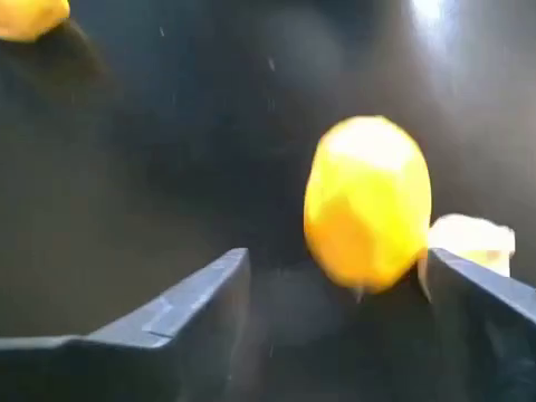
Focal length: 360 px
Prompt: In 'from the camera, the lemon at (367, 201) is on the ___ of the garlic bulb at (470, 242)', which option is incorrect, right or left?
A: right
B: left
Response: A

Prompt: Pushing the garlic bulb at (470, 242) in a straight line until it touches the lemon at (367, 201): which way does the garlic bulb at (470, 242) travel in the camera's view, right or left?
A: right
B: left
Response: B

